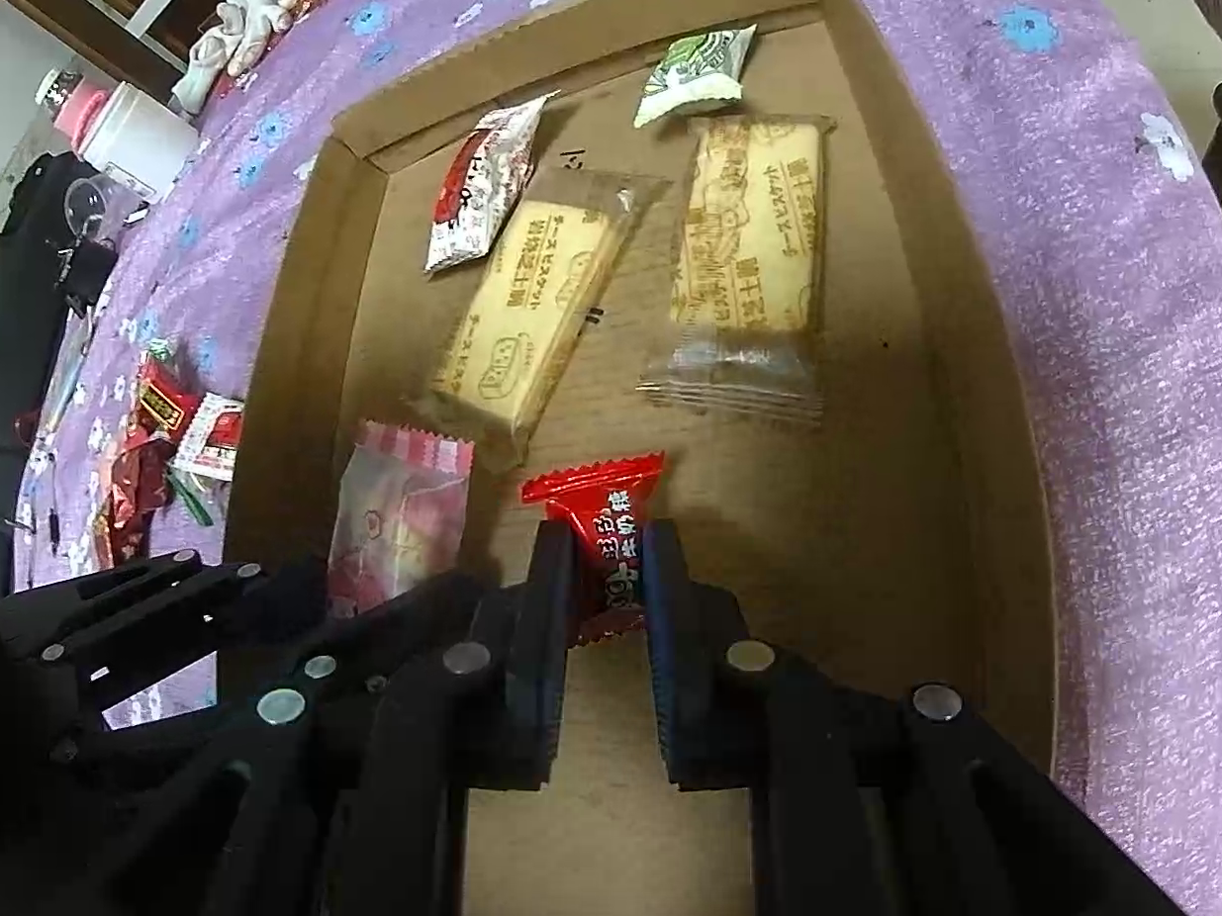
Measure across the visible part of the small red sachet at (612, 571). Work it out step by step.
True size ≈ 3.5 cm
Edges: (590, 465), (625, 631)
Size in pixels = √((625 − 590)² + (631 − 465)²) = 170 px
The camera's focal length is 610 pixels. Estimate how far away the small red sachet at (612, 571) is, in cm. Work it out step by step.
Distance = focal length × true size / size in pixels = 610 × 3.5 / 170 = 12.6 cm
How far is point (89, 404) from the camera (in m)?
0.376
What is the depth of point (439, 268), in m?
0.189
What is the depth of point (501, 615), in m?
0.089
